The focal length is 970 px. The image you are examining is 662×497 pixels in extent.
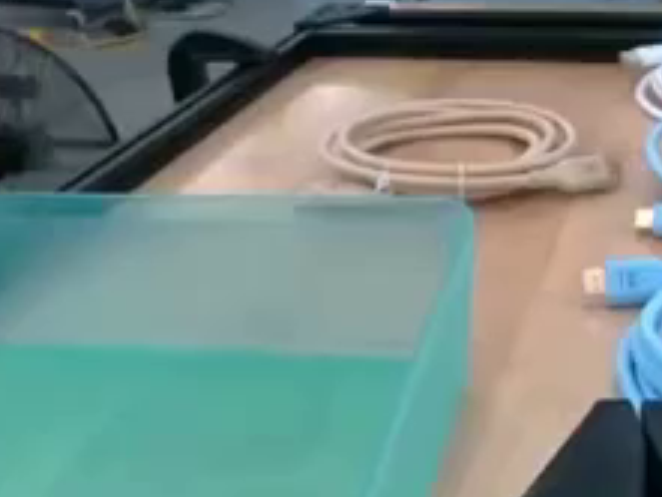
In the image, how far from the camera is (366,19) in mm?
830

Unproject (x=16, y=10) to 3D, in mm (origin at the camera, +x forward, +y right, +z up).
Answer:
(3947, -1138, 886)

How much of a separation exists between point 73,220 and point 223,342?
3.24 inches

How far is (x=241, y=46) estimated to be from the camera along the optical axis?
29.25 inches

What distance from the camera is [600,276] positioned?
1.389 feet

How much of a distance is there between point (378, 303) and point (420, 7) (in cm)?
48.8

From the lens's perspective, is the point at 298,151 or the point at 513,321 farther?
the point at 298,151

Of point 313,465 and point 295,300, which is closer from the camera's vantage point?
point 313,465

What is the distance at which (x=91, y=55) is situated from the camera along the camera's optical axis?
3767 mm

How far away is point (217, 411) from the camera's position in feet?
1.259

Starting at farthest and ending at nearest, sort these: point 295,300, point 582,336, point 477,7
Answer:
point 477,7, point 295,300, point 582,336

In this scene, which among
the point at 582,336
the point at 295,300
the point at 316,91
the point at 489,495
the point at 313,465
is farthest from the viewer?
the point at 316,91

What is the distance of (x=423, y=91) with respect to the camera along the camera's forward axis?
2.283 feet

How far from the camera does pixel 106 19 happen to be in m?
3.861

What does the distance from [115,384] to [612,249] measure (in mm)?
226

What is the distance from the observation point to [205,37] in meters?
0.752

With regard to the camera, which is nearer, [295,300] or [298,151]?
[295,300]

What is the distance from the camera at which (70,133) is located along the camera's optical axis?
2296 millimetres

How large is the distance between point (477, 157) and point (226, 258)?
0.193 meters

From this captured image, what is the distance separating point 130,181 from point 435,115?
187 mm

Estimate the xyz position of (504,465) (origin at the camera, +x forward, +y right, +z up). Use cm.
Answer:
(32.8, 6.0, -7.5)

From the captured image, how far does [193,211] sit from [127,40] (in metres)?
3.528

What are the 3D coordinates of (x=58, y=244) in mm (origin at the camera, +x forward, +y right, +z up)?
(449, -113, 2)
